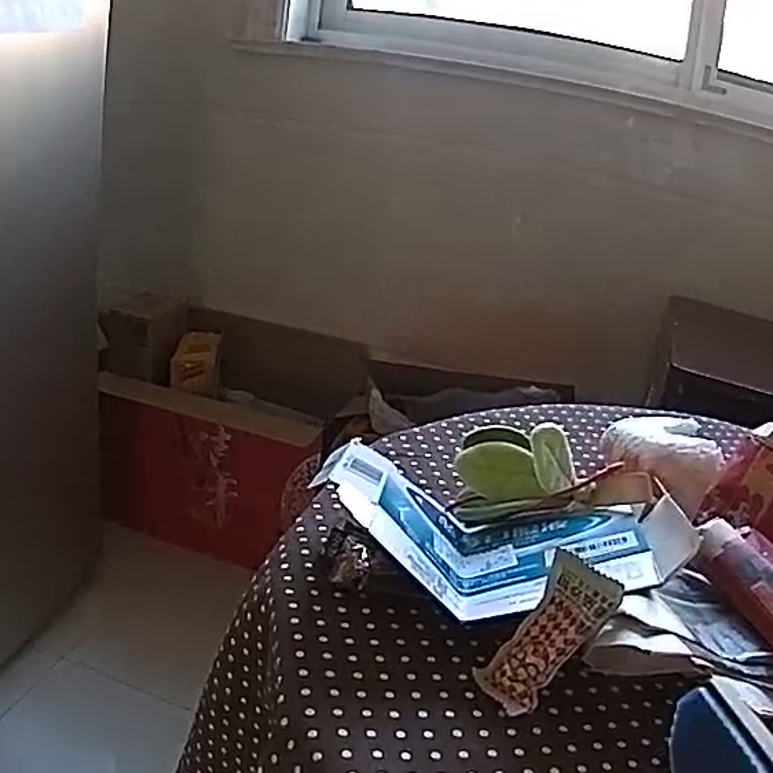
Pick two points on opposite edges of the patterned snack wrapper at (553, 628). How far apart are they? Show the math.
Actual size: about 7.5 cm
Opposite edges: (498, 706), (596, 570)
Apparent size = sqrt((596 - 498)^2 + (706 - 570)^2) = 168 px
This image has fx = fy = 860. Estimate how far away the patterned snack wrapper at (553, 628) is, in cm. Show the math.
Distance = focal length * actual size / apparent size = 860 * 7.5 / 168 = 38.4 cm
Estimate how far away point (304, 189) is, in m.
1.56
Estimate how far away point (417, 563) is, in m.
0.40
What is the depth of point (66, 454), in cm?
135.7
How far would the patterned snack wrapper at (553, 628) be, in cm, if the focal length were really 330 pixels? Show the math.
Distance = focal length * actual size / apparent size = 330 * 7.5 / 168 = 14.7 cm
